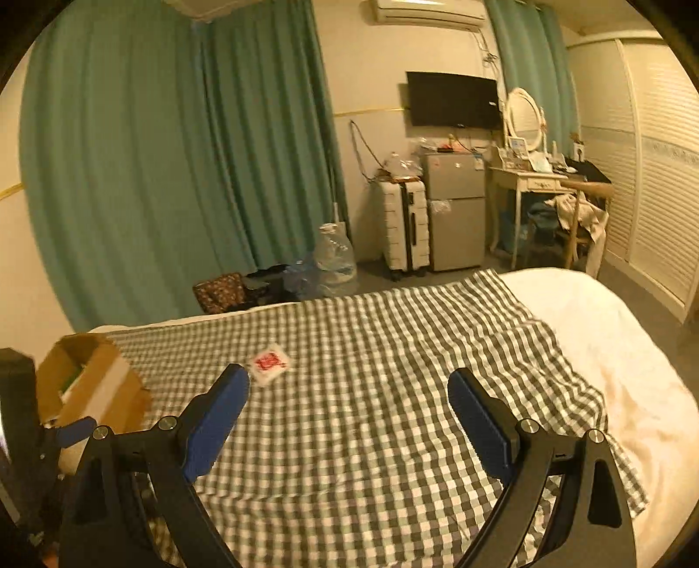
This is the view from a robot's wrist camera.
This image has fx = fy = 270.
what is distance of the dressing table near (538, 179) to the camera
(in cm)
133.2 cm

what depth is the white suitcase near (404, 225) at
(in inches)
62.8 in

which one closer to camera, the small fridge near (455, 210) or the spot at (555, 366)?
the spot at (555, 366)

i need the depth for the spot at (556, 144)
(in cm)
146.6 cm

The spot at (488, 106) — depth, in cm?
142.8 cm

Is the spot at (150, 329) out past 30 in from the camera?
no

